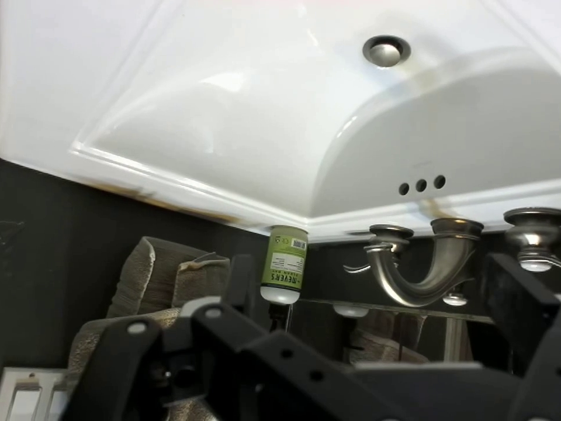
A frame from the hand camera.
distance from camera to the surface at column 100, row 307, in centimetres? About 65.2 cm
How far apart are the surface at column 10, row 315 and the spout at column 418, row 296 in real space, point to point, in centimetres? About 53.5 cm
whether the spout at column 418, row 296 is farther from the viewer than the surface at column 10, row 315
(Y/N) N
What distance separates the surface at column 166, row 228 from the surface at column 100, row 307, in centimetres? About 15.5 cm
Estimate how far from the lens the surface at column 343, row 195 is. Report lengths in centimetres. About 60.7 cm
